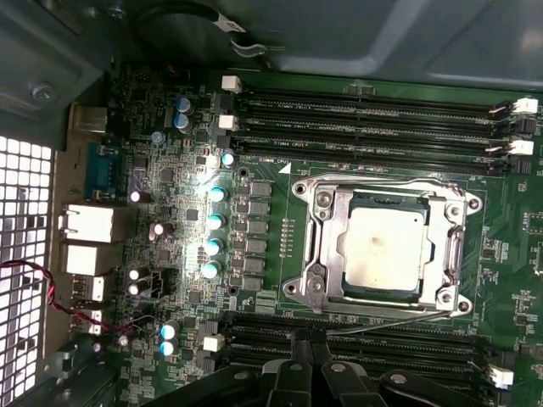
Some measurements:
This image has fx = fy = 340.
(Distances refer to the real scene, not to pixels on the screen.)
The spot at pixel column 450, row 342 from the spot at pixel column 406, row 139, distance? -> 11.2 centimeters.
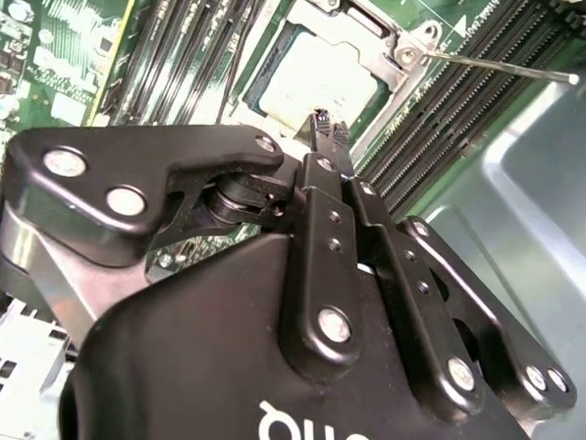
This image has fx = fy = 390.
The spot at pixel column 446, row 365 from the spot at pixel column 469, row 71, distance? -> 14.9 centimeters.
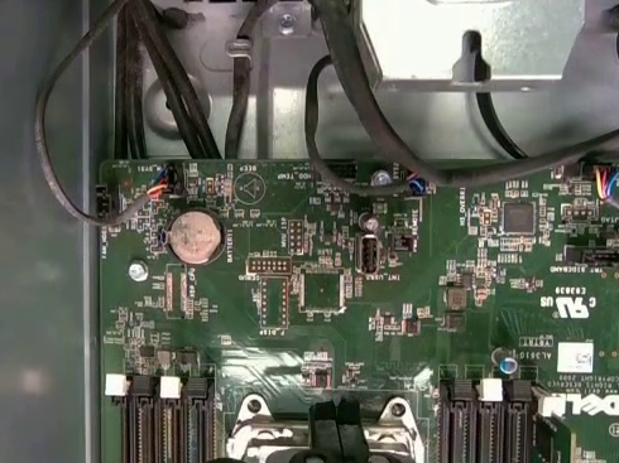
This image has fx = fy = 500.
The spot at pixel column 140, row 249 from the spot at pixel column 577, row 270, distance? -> 16.7 centimeters.
